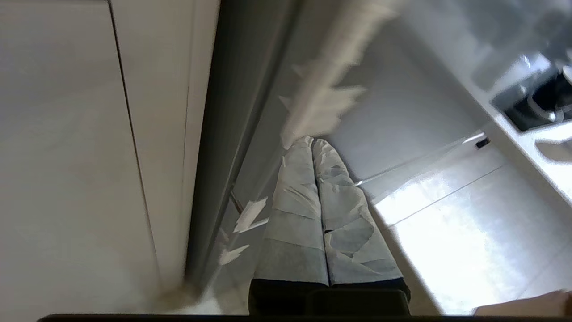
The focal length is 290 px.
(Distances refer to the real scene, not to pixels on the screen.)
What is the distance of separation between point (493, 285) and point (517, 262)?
0.886ft

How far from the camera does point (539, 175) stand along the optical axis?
2.053 ft

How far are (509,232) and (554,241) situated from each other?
0.331 meters

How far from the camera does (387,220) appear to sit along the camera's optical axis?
1480mm

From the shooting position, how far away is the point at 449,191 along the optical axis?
5.653 feet

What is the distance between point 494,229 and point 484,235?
10.9 cm

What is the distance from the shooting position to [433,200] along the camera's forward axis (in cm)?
165.2

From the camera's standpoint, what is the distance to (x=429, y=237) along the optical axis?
4.903 feet

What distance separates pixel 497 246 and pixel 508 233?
157mm

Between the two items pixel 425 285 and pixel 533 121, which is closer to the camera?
pixel 533 121

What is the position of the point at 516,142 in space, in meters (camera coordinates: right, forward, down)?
(0.516, 0.645, -0.051)

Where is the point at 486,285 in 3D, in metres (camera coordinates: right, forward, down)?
(0.994, 1.430, 0.597)

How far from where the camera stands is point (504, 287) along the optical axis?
57.25 inches

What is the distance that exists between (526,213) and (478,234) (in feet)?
1.607

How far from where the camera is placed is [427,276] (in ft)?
4.472

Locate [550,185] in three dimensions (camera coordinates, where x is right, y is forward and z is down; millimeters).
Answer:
(569, 620, 44)

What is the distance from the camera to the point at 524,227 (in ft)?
5.676

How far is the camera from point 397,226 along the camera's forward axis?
147.5 cm

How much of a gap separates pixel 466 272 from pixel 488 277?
5.14 inches
